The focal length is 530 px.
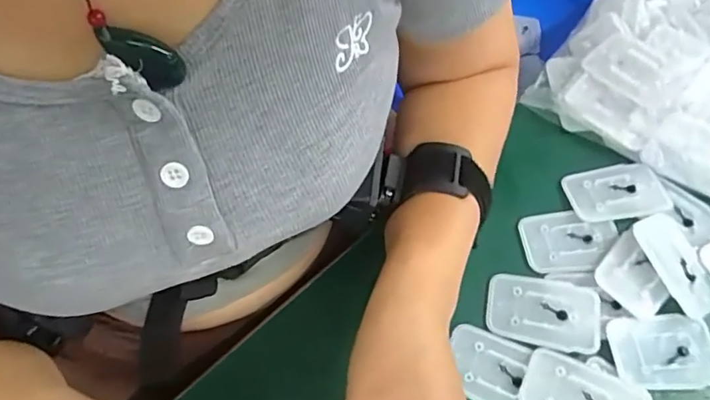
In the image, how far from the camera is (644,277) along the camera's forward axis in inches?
14.39

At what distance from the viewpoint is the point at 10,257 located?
0.213 meters

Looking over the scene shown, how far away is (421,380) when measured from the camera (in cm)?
23.8

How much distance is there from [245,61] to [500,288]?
0.245 m

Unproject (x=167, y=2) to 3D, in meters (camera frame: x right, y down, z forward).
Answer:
(-0.066, -0.070, 0.181)

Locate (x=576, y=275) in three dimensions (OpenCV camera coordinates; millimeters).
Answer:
(150, 51, 370)

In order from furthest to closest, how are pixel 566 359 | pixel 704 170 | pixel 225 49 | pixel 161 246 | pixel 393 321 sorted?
pixel 704 170, pixel 566 359, pixel 393 321, pixel 161 246, pixel 225 49

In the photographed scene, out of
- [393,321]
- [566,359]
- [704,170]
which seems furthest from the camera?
[704,170]

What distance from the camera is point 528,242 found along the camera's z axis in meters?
0.385

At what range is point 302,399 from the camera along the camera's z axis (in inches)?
13.09

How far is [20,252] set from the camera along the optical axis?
21.3cm

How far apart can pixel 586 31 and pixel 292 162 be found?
1.091ft

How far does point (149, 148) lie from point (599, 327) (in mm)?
298

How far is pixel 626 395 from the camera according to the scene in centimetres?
33.4

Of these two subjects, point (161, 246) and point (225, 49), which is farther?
point (161, 246)

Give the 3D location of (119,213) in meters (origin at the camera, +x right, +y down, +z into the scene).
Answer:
(-0.099, 0.006, 0.218)

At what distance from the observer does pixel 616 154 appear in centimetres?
41.6

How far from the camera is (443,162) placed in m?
0.313

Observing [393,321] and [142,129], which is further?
[393,321]

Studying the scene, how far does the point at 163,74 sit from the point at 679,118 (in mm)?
360

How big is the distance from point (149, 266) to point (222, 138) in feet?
0.222

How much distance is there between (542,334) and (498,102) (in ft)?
0.499

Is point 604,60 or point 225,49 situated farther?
point 604,60
